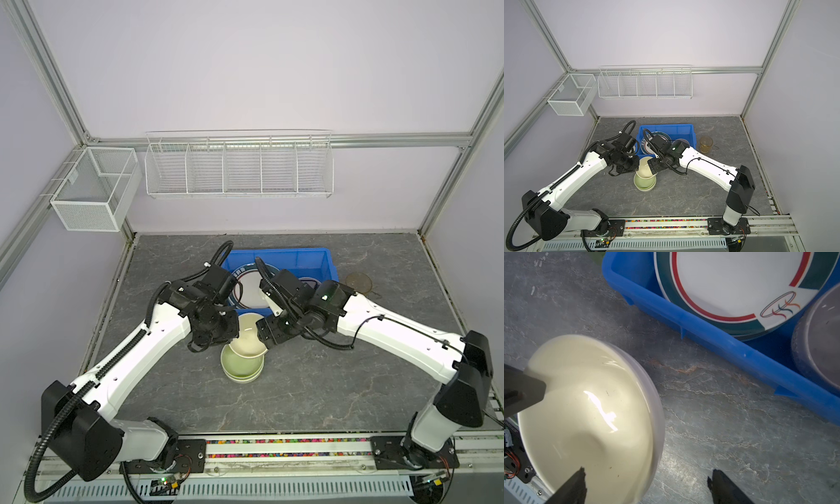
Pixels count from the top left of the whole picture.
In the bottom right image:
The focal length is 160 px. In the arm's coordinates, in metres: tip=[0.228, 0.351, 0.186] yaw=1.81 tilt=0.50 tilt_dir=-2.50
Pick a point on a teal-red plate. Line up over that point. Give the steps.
Teal-red plate: pixel (738, 284)
Going straight down, the gripper lands at: (652, 465)
Offset right in the image ≈ 0.091 m
Offset up in the image ≈ 0.172 m
Image right, in the arm's axes = (cos(yaw), sin(yaw)) = (cos(1.81), sin(1.81)) = (-0.237, 0.972)
Image up, in the arm's axes = (-sin(yaw), cos(yaw)) = (-0.972, -0.237)
Move = offset right · image right + offset up · image up = 0.091 · (-0.237, 0.972) + 0.172 · (-0.972, -0.237) = (-0.189, 0.048) m
Target = tip + move = (0.228, 0.351) + (-0.189, 0.048) = (0.039, 0.399) m
Length of the move = √((-0.189)² + 0.048²) = 0.195 m
Lined up before moving (within 0.02 m)? 0.195 ≥ 0.02, so no
